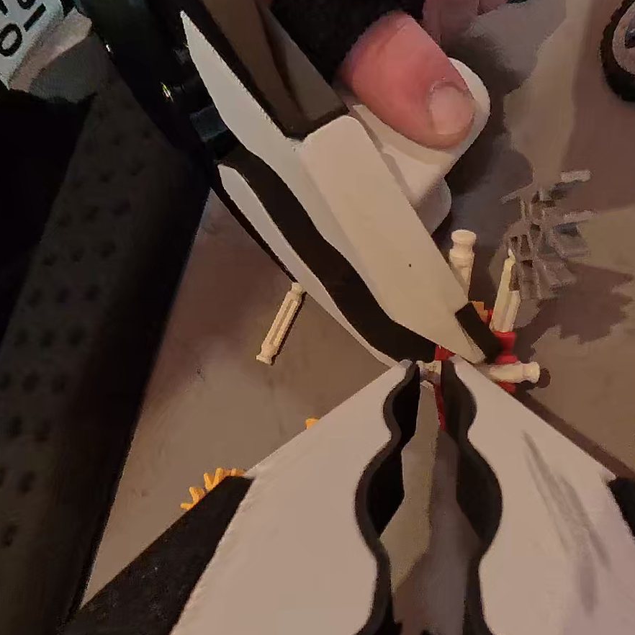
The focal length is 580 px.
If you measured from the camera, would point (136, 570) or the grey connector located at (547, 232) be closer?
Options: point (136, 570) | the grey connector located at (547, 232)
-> point (136, 570)
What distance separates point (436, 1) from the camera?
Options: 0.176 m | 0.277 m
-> 0.176 m
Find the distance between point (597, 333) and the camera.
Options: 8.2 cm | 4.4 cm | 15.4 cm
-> 15.4 cm
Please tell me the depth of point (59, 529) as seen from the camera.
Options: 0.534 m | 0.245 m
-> 0.245 m
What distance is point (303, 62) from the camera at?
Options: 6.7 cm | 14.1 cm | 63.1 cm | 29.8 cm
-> 14.1 cm
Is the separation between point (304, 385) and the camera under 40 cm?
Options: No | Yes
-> Yes
